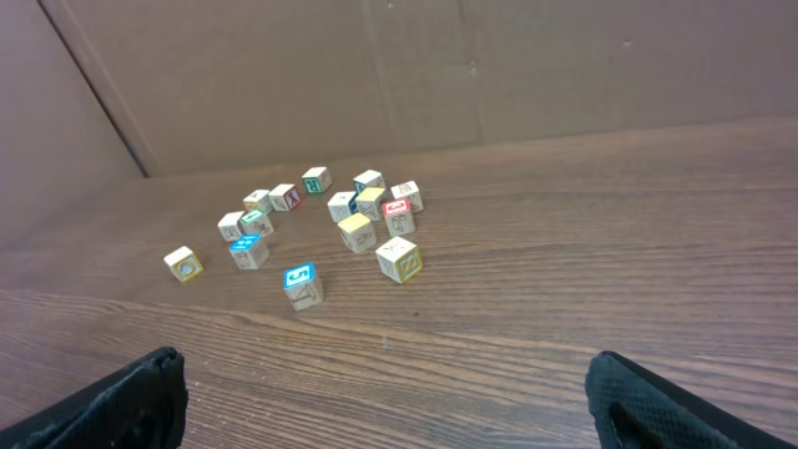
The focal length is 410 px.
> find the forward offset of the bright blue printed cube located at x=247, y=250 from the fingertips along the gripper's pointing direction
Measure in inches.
Approx. 13.6in.
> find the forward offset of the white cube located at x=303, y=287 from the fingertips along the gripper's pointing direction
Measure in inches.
Approx. 10.2in.
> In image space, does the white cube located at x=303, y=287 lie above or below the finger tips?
Above.
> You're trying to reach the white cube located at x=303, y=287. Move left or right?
Left.
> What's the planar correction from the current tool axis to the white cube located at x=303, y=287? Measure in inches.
3.6in left; 5.8in down.
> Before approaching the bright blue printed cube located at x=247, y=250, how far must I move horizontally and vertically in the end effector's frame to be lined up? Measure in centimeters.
17.6cm left; 15.5cm down.
